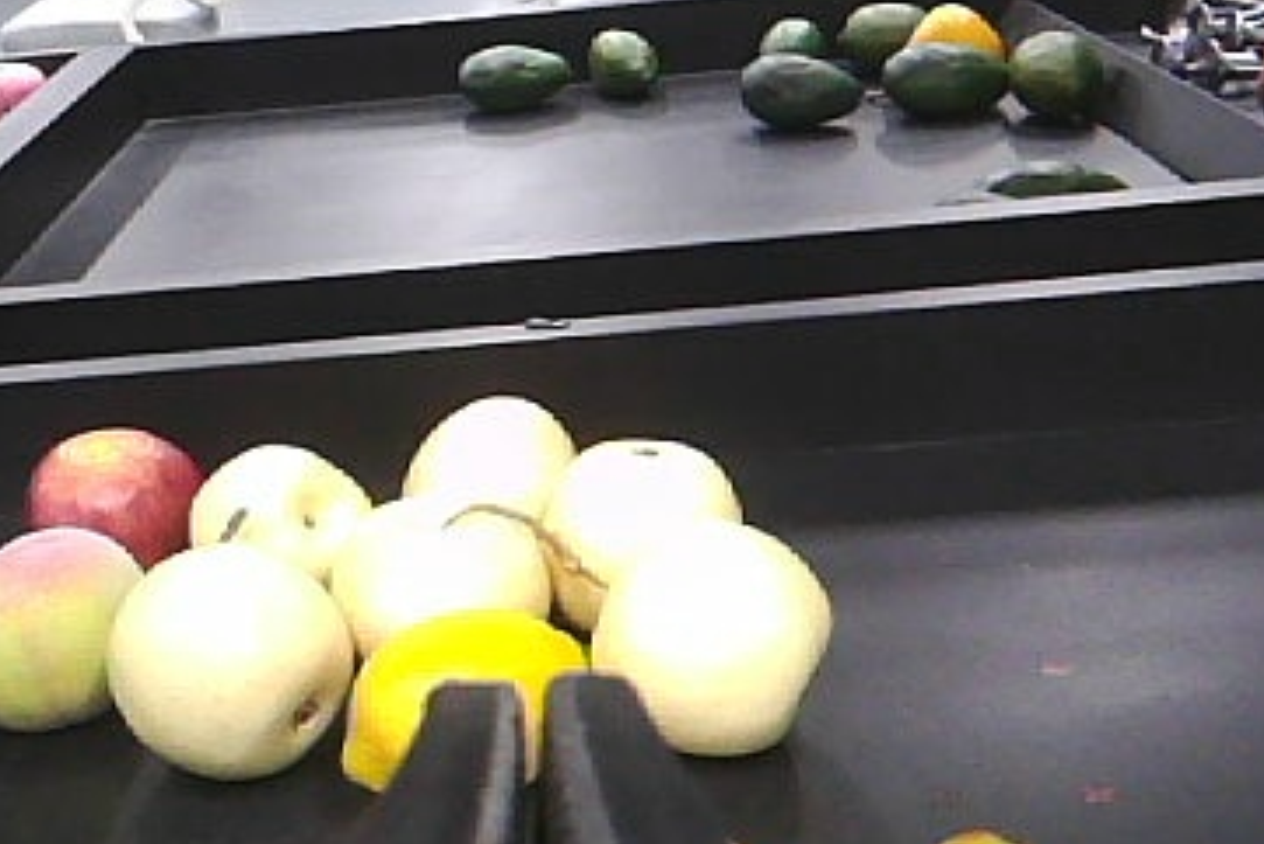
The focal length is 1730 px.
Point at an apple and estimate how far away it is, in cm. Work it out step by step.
Position in the image: (232, 646)
Opposite edges: (145, 744), (313, 575)
Span in the image = √((313 - 145)² + (744 - 575)²) = 238 px
Actual span ≈ 8.2 cm
Depth = focal length · actual span / span in the image = 1730 · 8.2 / 238 = 59.6 cm
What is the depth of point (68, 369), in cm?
84.5
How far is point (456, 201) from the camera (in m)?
1.283
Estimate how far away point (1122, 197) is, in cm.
91.0
